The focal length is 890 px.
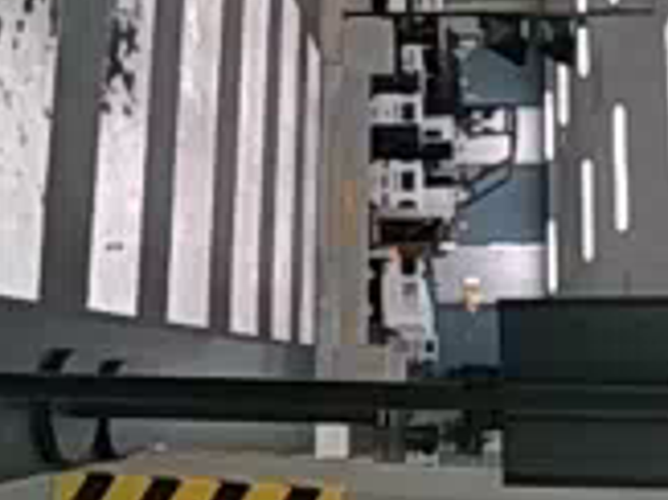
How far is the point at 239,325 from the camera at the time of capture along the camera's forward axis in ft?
14.415

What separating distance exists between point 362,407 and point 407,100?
20.360 feet

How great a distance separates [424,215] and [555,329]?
599.5 centimetres

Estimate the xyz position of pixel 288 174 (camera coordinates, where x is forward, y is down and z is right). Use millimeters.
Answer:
(5469, -470, -287)

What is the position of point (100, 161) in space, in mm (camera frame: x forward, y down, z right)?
(2718, -274, -727)

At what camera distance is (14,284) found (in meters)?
2.189

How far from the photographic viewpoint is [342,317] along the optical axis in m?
6.640

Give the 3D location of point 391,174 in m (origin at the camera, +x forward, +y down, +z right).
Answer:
(7.665, -0.657, 0.477)

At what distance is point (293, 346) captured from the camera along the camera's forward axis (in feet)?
18.469

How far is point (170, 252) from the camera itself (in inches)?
132.60

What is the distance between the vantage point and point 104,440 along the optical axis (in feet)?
8.700

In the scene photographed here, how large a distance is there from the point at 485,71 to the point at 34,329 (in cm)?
583.9

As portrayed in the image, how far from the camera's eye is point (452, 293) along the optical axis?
750.0 cm

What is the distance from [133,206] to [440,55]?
5.054 metres

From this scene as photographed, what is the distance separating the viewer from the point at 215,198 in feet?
12.935

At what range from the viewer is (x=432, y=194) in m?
7.608

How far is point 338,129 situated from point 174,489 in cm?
453.7

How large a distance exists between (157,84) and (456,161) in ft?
15.228
